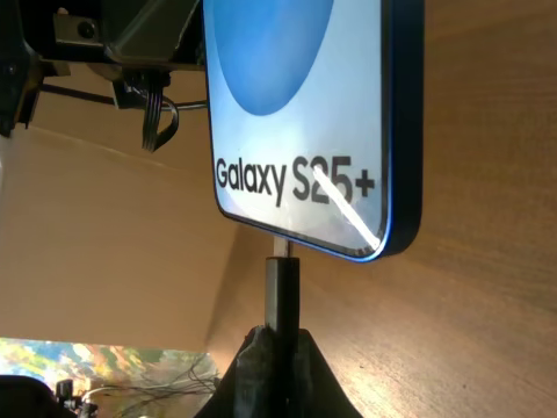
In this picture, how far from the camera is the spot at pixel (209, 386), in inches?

96.2

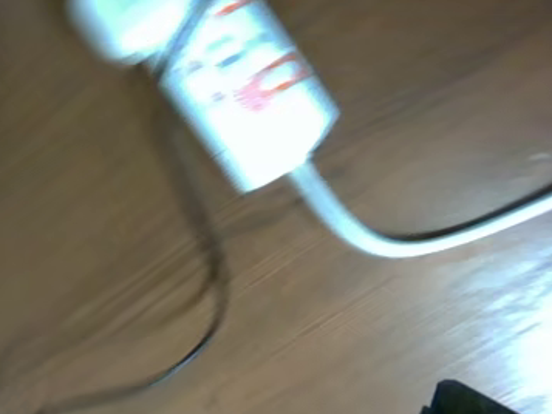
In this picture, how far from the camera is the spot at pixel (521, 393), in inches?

13.8

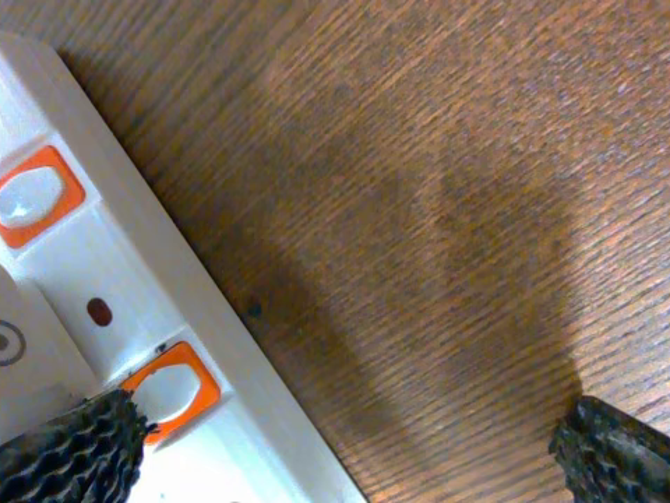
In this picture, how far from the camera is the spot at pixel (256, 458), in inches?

4.0

